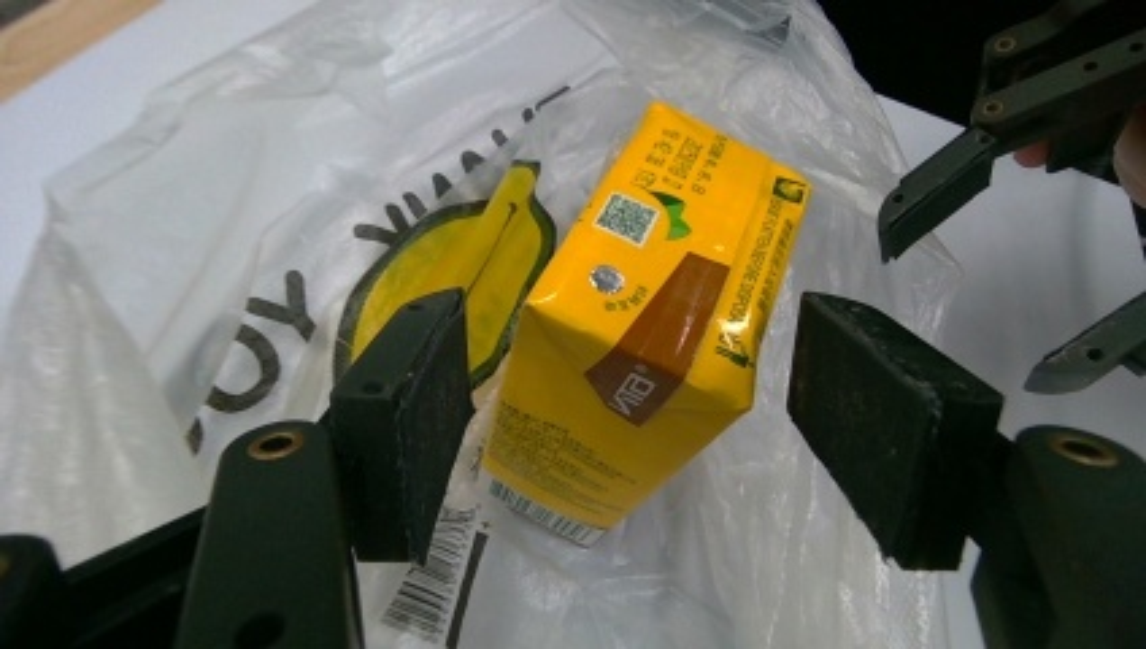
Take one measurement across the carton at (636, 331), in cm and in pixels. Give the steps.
Real size ~ 3.9 cm
Opposite edges: (539, 281), (752, 392)
Size in the image = sqrt((752 - 539)**2 + (392 - 281)**2) = 240 px
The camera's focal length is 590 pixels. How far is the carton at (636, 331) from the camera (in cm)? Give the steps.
Distance = focal length * real size / size in the image = 590 * 3.9 / 240 = 9.6 cm
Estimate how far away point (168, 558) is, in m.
0.063
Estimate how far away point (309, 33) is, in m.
0.183
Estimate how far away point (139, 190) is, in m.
0.212
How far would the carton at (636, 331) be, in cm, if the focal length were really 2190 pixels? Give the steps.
Distance = focal length * real size / size in the image = 2190 * 3.9 / 240 = 35.6 cm
